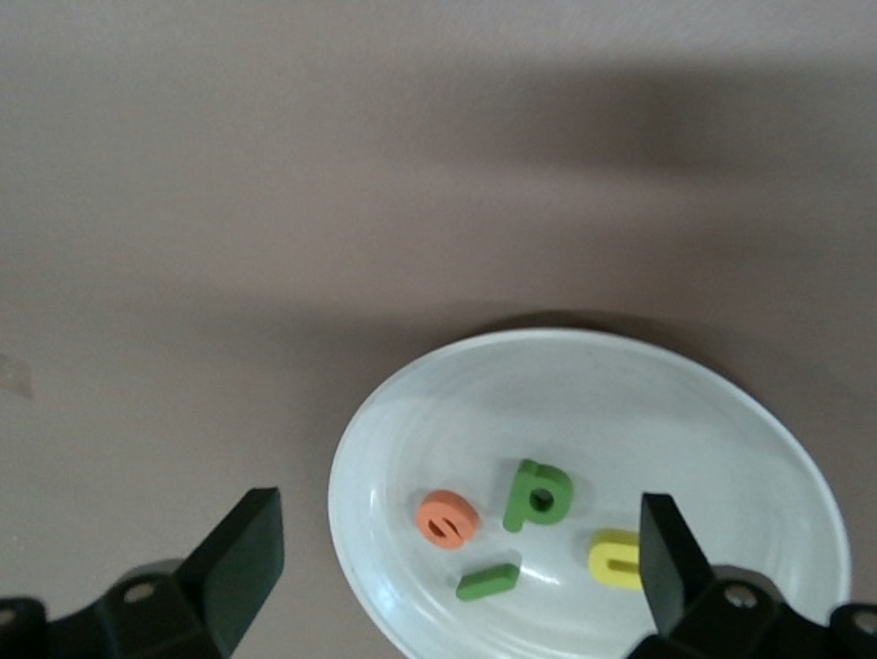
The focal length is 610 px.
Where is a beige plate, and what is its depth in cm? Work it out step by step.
Location: (629, 400)
Edge pixels: (329, 493), (832, 493)
Apparent span = 832 - 329 = 503 px
True span ≈ 18.8 cm
Distance = focal length * true span / apparent span = 610 * 18.8 / 503 = 22.8 cm
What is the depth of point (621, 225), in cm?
21.0
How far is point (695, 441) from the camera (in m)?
0.23
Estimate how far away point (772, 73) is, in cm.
18.3
